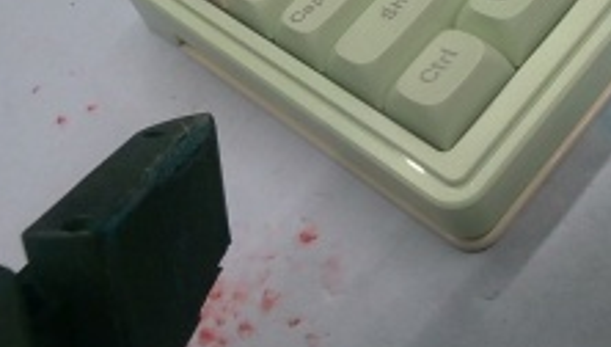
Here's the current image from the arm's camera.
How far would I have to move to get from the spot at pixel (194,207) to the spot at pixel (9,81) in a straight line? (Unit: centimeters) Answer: 17.3 centimeters
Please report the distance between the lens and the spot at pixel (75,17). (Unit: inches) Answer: 9.5 inches
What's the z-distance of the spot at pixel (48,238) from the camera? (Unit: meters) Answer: 0.075 meters
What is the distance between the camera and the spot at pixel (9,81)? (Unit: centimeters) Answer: 24.0 centimeters
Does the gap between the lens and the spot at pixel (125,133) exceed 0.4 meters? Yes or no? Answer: no
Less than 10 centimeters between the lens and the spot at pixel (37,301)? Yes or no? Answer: yes
